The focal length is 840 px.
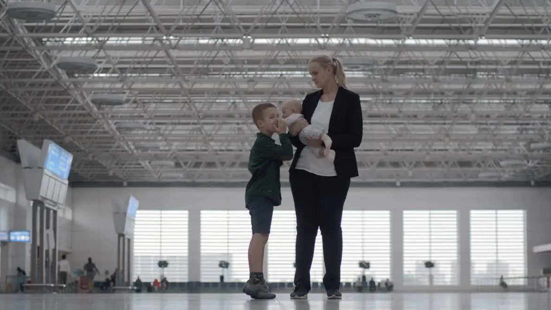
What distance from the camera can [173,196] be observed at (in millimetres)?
56146

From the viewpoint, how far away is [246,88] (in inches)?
1301

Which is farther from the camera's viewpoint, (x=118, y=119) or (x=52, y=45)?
(x=118, y=119)

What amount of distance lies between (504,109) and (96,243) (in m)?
29.1

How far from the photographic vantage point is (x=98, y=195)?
56307mm

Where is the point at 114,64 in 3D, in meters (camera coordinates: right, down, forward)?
(-5.58, -3.15, 29.26)

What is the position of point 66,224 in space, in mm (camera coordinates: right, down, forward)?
(-13251, 4397, 53537)

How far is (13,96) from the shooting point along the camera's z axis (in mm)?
34921

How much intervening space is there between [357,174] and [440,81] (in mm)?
25256

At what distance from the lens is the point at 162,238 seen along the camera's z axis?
5556 centimetres

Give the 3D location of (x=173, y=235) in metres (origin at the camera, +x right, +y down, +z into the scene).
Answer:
(-6.69, 5.30, 55.52)

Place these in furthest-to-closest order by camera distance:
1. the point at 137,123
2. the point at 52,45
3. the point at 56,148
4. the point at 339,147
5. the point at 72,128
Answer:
the point at 72,128 > the point at 137,123 > the point at 52,45 > the point at 56,148 > the point at 339,147

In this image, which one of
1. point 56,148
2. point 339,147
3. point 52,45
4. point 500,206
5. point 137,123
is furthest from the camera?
point 500,206

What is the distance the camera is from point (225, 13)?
25.5 meters

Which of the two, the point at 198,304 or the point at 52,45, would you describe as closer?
the point at 198,304

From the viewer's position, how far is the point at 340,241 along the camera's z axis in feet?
20.9

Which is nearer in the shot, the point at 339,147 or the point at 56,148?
the point at 339,147

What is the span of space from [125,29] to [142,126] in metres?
7.82

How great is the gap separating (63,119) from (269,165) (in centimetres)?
3352

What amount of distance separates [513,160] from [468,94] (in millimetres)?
10313

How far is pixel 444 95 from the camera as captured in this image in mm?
35323

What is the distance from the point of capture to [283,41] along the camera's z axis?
28.3 m

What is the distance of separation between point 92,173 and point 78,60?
104ft
